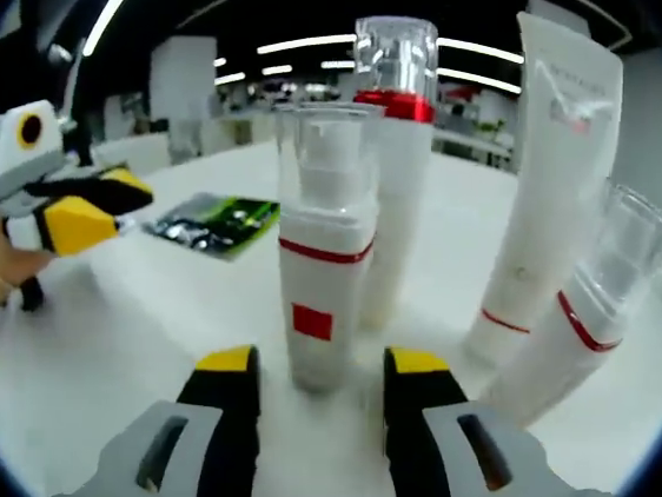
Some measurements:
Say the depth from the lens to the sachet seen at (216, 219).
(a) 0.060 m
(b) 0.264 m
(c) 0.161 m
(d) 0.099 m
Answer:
(b) 0.264 m
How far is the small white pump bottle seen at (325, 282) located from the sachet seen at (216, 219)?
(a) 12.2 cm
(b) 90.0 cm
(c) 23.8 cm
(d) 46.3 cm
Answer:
(c) 23.8 cm
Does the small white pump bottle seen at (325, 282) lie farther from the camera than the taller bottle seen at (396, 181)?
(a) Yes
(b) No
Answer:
(b) No
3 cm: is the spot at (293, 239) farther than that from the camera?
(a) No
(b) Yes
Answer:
(b) Yes
